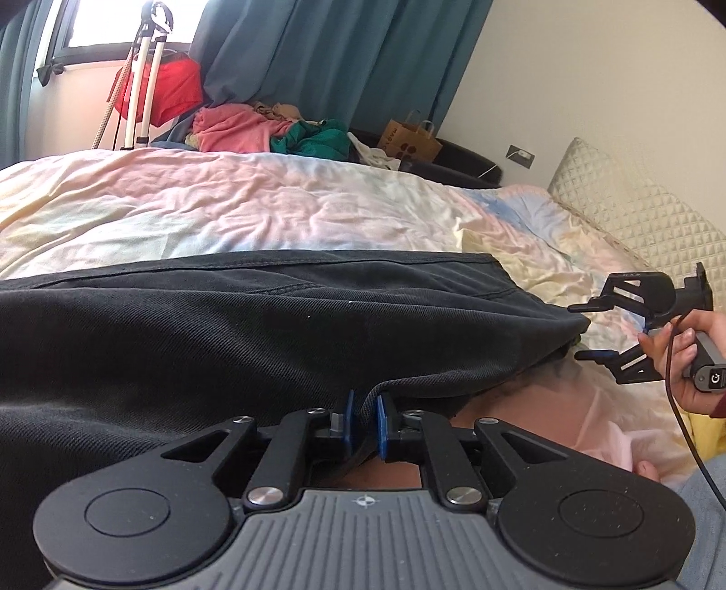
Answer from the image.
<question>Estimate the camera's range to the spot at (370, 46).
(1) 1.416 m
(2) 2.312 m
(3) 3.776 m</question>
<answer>1</answer>
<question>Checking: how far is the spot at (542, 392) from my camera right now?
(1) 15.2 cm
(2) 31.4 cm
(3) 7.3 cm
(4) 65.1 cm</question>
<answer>2</answer>
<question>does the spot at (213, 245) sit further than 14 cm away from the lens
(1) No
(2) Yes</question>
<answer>2</answer>
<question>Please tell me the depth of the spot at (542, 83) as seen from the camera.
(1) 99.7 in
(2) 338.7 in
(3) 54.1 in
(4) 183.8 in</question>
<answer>3</answer>
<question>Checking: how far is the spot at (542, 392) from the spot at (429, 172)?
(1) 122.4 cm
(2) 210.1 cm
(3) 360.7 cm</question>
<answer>1</answer>
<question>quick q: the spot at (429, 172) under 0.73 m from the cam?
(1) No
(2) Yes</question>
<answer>1</answer>
